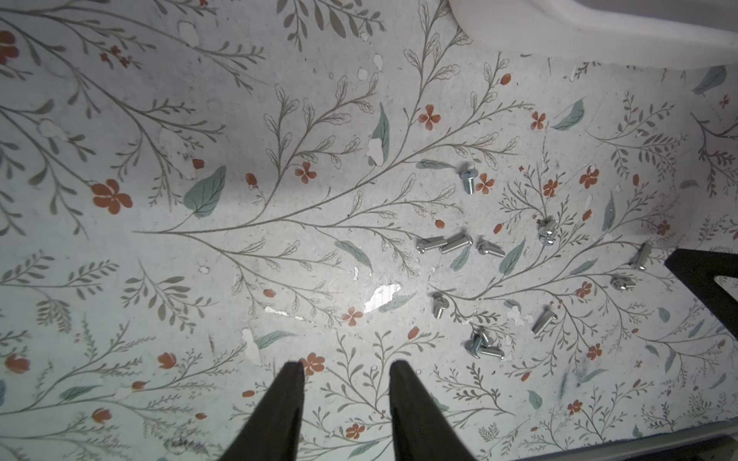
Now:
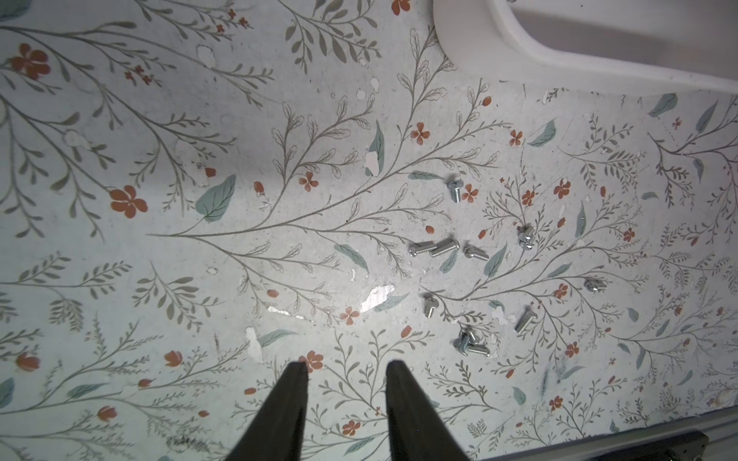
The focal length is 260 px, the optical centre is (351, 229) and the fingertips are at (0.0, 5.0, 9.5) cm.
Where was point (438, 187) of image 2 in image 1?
[449, 177]
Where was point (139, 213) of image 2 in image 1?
[123, 208]
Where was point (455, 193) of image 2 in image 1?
[468, 184]
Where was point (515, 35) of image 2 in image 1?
out of view
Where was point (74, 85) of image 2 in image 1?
[46, 70]
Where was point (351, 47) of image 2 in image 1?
[351, 19]
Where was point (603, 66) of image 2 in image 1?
[651, 29]
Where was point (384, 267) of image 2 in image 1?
[389, 264]
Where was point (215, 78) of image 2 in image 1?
[199, 58]
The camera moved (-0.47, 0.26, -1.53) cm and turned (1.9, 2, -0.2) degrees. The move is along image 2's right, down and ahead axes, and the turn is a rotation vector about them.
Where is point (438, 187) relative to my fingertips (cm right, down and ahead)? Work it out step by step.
Same point in image 1: (449, 177)
Lens distortion: small
Corrected for the turn = (449, 177) rotated by (-1.9, -2, 0.2) degrees = (438, 187)
Parallax in x = 438 - 438 = 0 px, too small to triangulate
Estimated depth ~ 19.6 cm
Right of the camera ~ 6.6 cm
Down from the camera ~ -3.0 cm
Offset = (right, down, depth) - fingertips = (6.6, -3.0, 19.6) - (0.0, 5.0, 9.5) = (6.6, -8.0, 10.1) cm
Between the fingers? no
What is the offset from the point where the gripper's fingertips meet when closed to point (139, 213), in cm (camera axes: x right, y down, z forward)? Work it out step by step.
Same point in image 1: (123, 208)
Lens distortion: small
Corrected for the turn = (123, 208) rotated by (-1.9, -2, 0.2) degrees = (107, 215)
Parallax in x = 107 - 139 = -32 px
Pixels from centre = 107 - 351 = -244 px
Depth = (focal length * move right - pixels from centre * move ahead) / parallax = (260 * (-0.47) - (-244) * (-1.53)) / (-32) = (-122.2 - 373.32) / (-32) = -495.52 / (-32) = 15.5 cm
Right of the camera = (x - centre x) * depth / focal length = (139 - 351) * 15.5 / 260 = -12.6 cm
Down from the camera = (y - centre y) * depth / focal length = (213 - 229) * 15.5 / 260 = -1.0 cm
Offset = (right, down, depth) - fingertips = (-12.6, -1.0, 15.5) - (0.0, 5.0, 9.5) = (-12.6, -6.0, 6.0) cm
Between the fingers? no
